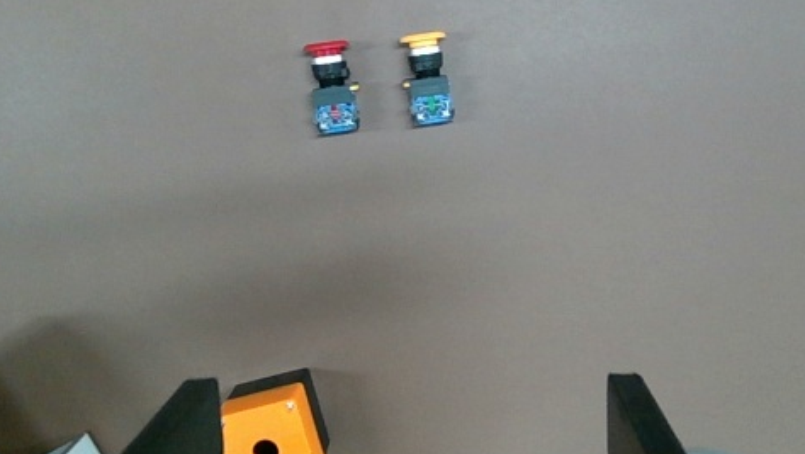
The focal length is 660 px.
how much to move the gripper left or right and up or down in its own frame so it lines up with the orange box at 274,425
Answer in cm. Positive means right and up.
-13.9, -21.4
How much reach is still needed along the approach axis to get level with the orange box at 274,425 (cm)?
36.0
